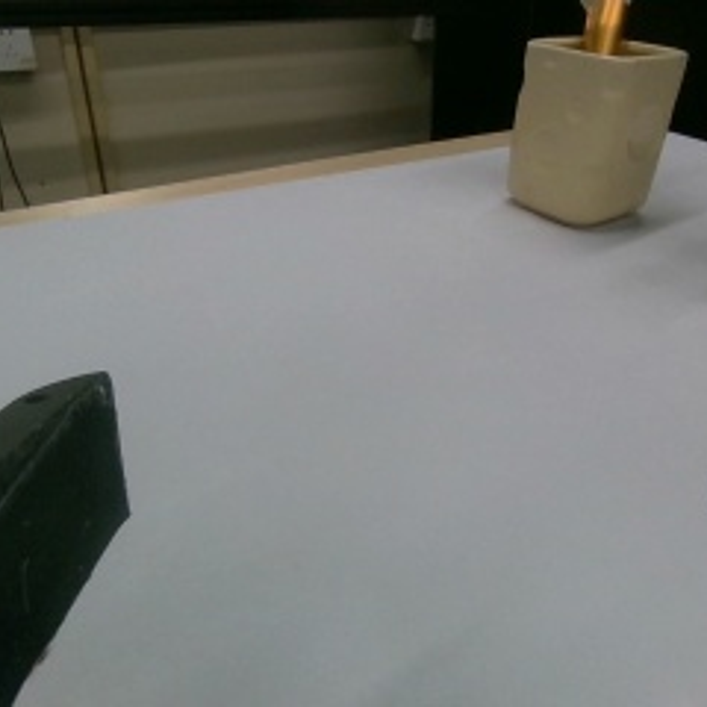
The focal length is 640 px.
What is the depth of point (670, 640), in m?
0.181
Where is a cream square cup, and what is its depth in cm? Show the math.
Pixel: (596, 98)
Opposite edges: (578, 226), (606, 57)
Size in pixels = sqrt((606 - 578)**2 + (226 - 57)**2) = 171 px
Physical size ~ 10.3 cm
Depth = focal length * physical size / size in pixels = 640 * 10.3 / 171 = 38.5 cm
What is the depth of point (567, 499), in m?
0.226
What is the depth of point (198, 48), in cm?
142.9
